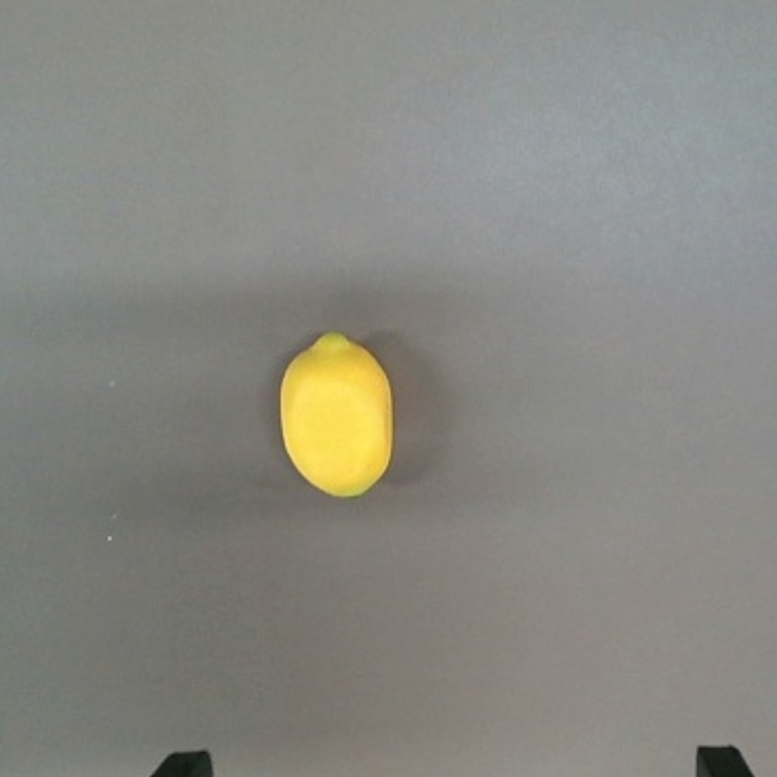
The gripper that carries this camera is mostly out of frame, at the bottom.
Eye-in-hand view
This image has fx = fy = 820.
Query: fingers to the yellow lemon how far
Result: That's about 29.9 centimeters.
